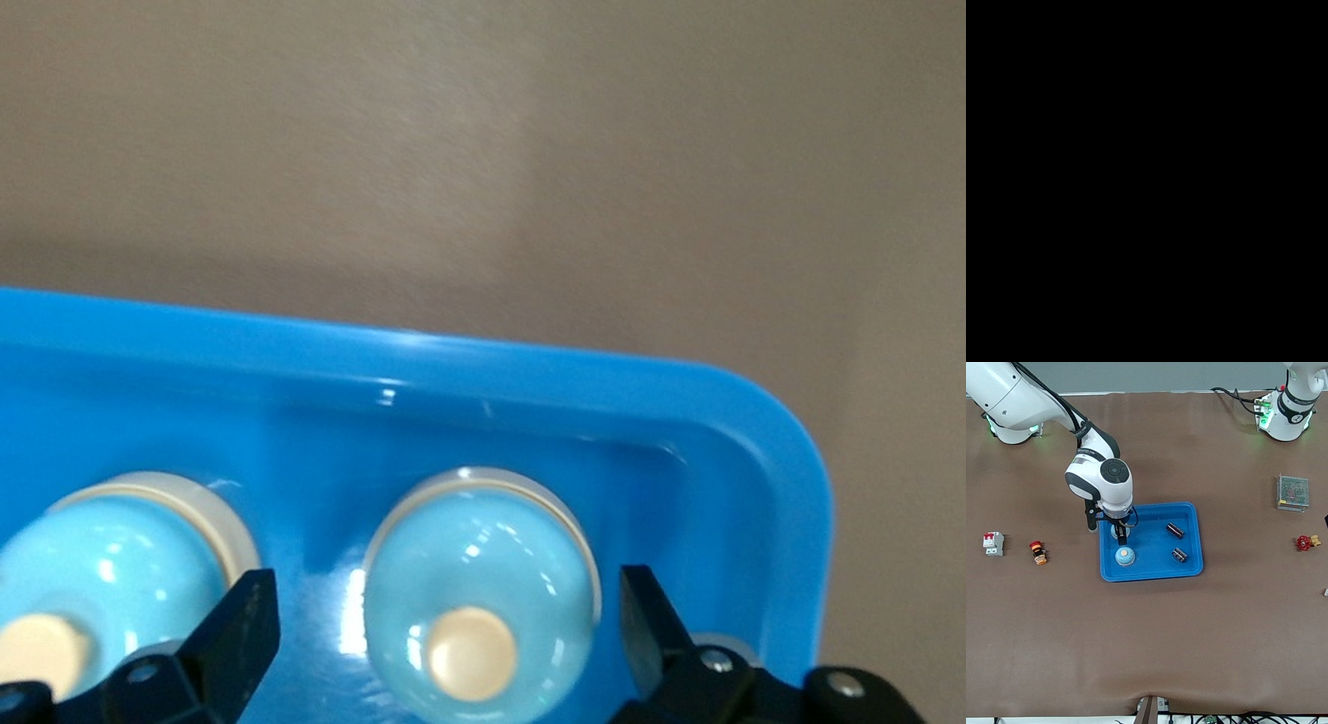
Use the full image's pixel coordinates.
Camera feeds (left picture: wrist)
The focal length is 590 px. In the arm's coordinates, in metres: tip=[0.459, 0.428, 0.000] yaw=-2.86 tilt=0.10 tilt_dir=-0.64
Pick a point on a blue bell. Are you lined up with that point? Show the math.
Blue bell: at (476, 604)
Spot straight below the gripper: (447, 576)
Offset right in the picture: about 0.010 m
Offset up in the picture: about 0.007 m, ignoring height (the point only appears below the landing spot because of the viewpoint)
Picture right, in the arm's axes = (cos(yaw), sin(yaw)) = (cos(-2.86), sin(-2.86)) = (-0.961, -0.278)
Picture up, in the arm's axes = (-sin(yaw), cos(yaw)) = (0.278, -0.961)
Move = offset right * picture right + offset up * picture up = 0.010 * (-0.961, -0.278) + 0.007 * (0.278, -0.961) = (-0.008, -0.010) m
Target = tip + move = (0.459, 0.428) + (-0.008, -0.010) = (0.451, 0.418) m
Length of the move = sqrt((-0.008)^2 + (-0.010)^2) = 0.013 m
Lined up (within 0.02 m)? 0.013 < 0.02, so yes
